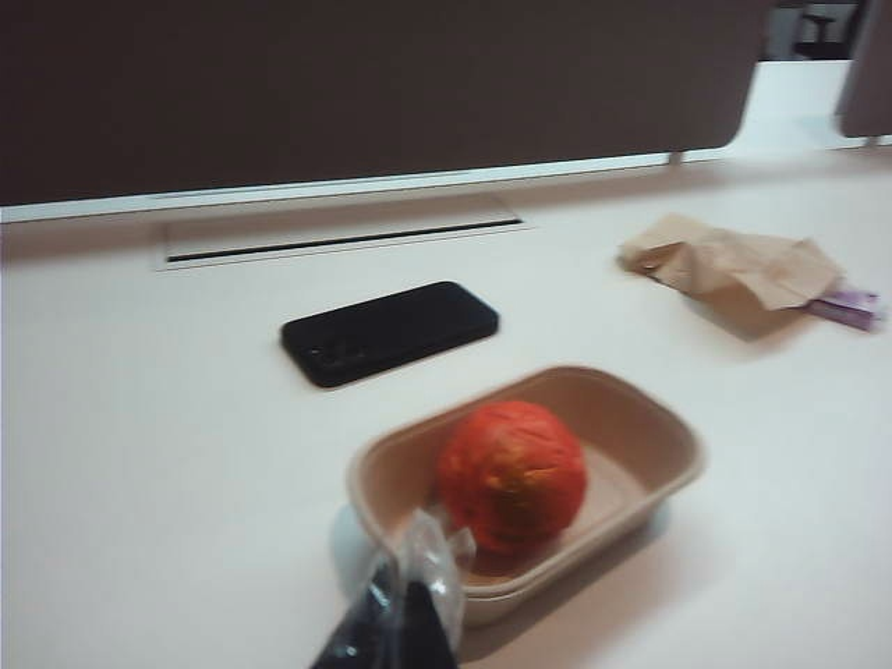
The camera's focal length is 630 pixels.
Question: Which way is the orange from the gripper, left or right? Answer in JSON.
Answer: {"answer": "right"}

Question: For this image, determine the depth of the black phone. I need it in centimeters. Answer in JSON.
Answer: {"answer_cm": 48.6}

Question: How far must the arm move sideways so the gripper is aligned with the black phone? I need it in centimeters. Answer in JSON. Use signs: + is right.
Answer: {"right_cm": -4.5}

